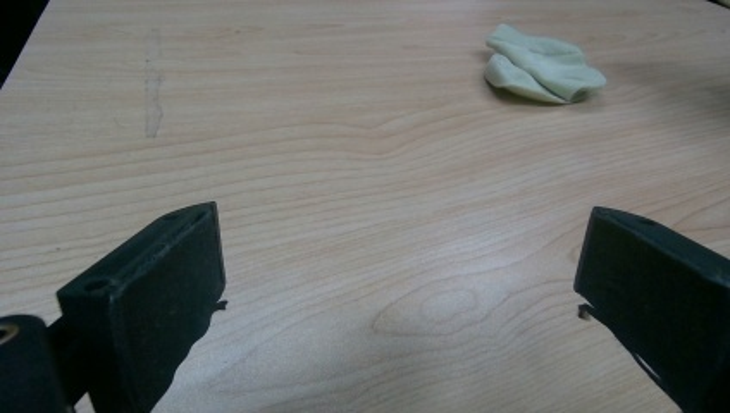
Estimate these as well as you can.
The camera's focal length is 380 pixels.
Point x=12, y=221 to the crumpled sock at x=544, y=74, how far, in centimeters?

Approximately 32.4 cm

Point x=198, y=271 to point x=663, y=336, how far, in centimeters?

Approximately 9.1 cm

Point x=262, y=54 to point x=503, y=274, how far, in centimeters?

Approximately 23.6 cm

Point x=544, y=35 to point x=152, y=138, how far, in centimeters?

Approximately 36.8 cm

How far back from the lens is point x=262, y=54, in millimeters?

Approximately 284 mm

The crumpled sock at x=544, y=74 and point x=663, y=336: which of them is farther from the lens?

The crumpled sock at x=544, y=74

